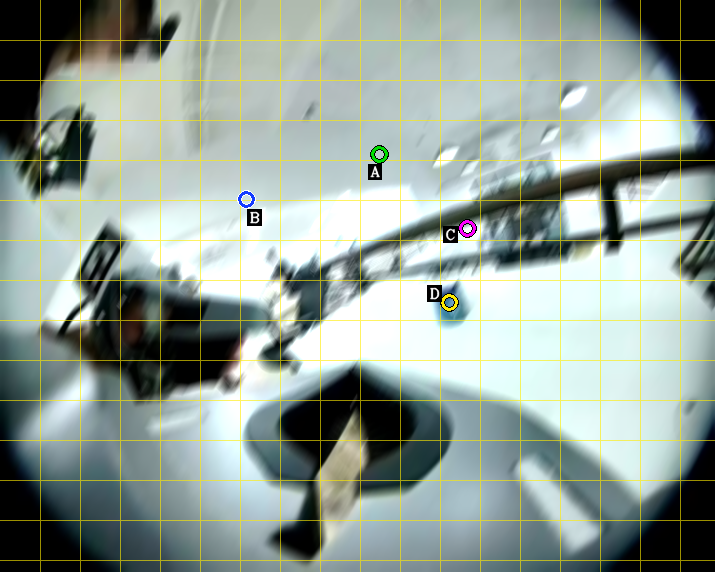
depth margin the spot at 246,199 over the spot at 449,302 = 1.71m
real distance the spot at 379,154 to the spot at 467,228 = 4.98m
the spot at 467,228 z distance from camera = 6.19m
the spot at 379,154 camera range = 3.50m
